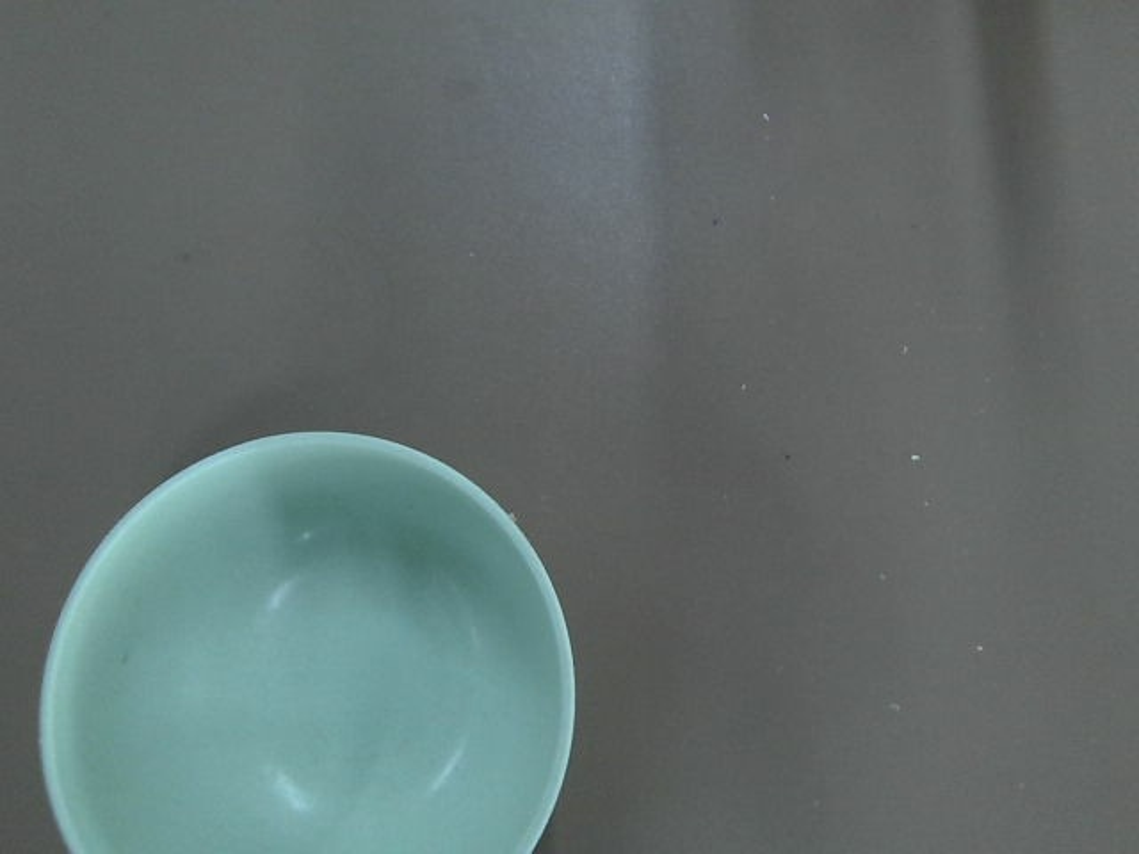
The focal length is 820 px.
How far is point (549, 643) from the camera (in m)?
0.215
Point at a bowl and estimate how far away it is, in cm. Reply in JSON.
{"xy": [310, 653], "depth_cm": 25.5}
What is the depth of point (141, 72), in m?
0.293
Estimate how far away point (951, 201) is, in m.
0.289
